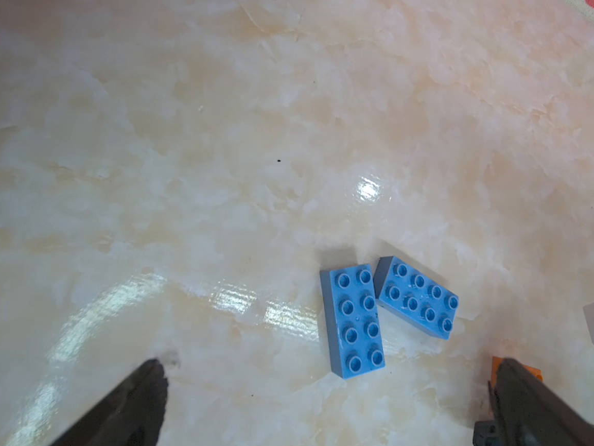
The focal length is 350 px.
Does a 0.06 m opening suffice to grasp the blue lego brick at x=347, y=285 across its width? Write 1 for yes and 0 for no. Answer: 1
What depth would a depth sensor at the camera report for the blue lego brick at x=347, y=285? Answer: Roughly 0.233 m
